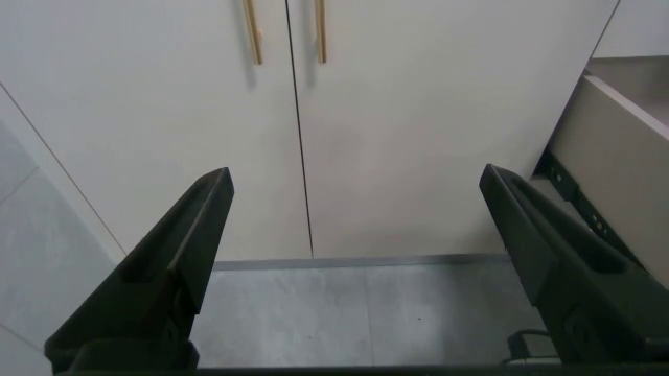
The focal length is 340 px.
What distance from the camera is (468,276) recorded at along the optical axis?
2.789 feet

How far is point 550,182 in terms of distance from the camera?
0.581m

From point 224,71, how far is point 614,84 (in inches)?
22.96

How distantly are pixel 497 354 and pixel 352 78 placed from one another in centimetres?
63.9

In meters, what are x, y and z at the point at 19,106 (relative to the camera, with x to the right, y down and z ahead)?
(-0.449, -0.125, 0.483)

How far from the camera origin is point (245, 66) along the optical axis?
46.0cm

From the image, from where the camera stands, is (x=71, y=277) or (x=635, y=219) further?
(x=71, y=277)

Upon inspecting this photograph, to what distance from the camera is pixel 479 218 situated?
0.694 meters

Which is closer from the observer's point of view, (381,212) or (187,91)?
(187,91)

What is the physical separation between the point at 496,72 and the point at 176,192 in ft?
1.823

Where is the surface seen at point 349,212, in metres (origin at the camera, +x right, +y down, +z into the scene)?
(0.033, 0.039, 0.670)

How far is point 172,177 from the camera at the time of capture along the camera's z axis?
58.6 cm

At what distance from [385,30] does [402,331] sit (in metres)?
0.617

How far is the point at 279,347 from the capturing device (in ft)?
2.416

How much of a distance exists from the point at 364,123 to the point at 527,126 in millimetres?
265

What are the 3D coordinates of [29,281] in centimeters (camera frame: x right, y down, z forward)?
(-48.2, 14.1, 53.6)

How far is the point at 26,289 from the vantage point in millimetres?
531

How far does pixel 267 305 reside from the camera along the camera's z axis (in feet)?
2.661

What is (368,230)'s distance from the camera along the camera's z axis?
711 mm

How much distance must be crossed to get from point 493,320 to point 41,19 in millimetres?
947

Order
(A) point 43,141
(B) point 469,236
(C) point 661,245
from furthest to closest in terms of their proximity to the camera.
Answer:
(B) point 469,236
(A) point 43,141
(C) point 661,245

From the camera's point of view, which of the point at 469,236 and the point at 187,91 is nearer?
the point at 187,91

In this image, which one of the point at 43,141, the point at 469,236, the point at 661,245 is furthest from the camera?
the point at 469,236
